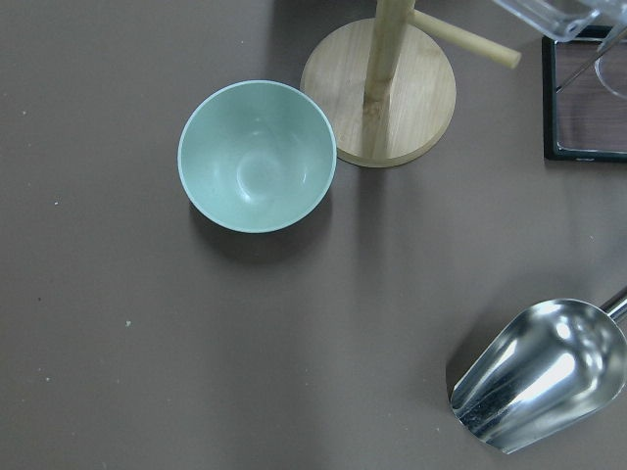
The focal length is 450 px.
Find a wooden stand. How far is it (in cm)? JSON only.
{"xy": [377, 75], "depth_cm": 38.6}
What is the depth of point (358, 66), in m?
0.441
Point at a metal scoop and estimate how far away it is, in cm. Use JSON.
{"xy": [554, 367], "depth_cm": 38.7}
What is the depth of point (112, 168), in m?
0.444
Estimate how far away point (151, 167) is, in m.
0.443
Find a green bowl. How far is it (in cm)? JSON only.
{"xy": [258, 142], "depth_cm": 42.9}
